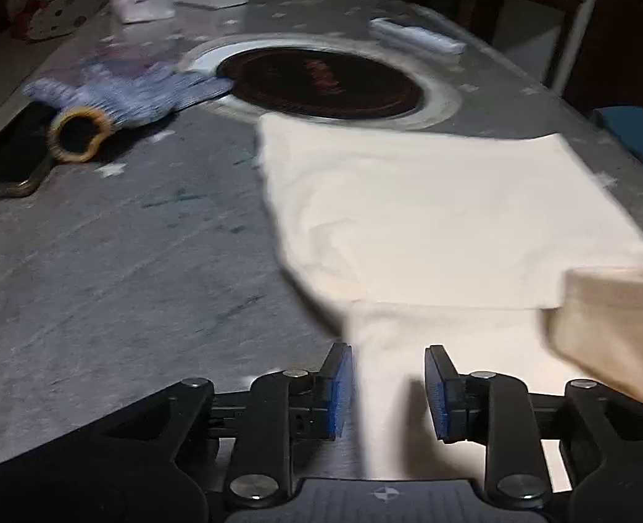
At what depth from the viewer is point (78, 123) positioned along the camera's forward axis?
294 millimetres

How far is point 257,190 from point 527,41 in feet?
9.52

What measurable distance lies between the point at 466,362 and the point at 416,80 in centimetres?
42.7

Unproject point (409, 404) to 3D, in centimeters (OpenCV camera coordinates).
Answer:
(3.3, 5.7, 17.3)

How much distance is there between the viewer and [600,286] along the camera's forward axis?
17.7 cm

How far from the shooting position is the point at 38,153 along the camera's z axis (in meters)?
0.29

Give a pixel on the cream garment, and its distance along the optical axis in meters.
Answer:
(435, 216), 0.285 meters

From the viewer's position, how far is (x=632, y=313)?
0.16 meters

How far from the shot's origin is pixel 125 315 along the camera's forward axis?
0.677 feet

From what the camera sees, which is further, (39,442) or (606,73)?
(606,73)

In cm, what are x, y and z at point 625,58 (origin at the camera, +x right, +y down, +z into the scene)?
(160.6, -110.0, 189.4)

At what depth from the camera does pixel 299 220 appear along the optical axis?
0.26m

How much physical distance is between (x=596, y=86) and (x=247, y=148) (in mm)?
2525

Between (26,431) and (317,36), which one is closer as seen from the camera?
(26,431)

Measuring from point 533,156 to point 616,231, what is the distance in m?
0.11

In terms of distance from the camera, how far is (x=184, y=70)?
0.46m

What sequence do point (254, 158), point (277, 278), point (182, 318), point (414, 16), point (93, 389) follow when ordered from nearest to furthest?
point (93, 389)
point (182, 318)
point (277, 278)
point (254, 158)
point (414, 16)

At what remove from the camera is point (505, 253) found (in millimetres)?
265
